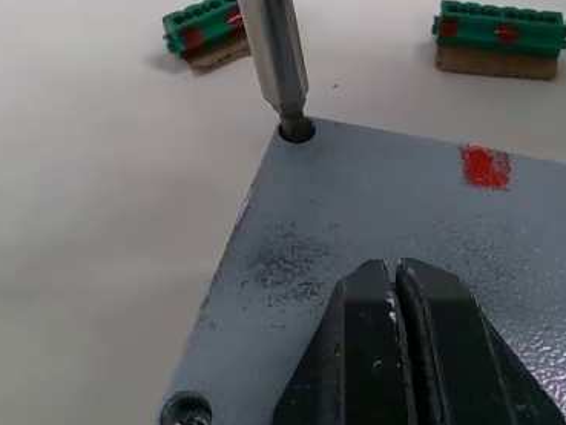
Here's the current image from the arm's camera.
The estimated depth of the spot at pixel (286, 361) from the camera is 9 centimetres.
The estimated depth of the lid near (490, 266) from the camera is 10 centimetres.
The estimated depth of the spot at pixel (396, 20) from the camera is 22 centimetres.
The estimated depth of the spot at pixel (451, 80) from the camera is 21 centimetres.
The estimated depth of the spot at pixel (65, 352) from the camera is 15 centimetres.
The estimated depth of the spot at pixel (106, 131) from the camera is 19 centimetres.
The camera sees the spot at pixel (88, 289) at a depth of 16 centimetres.
The spot at pixel (279, 72) appears at a camera distance of 11 centimetres.
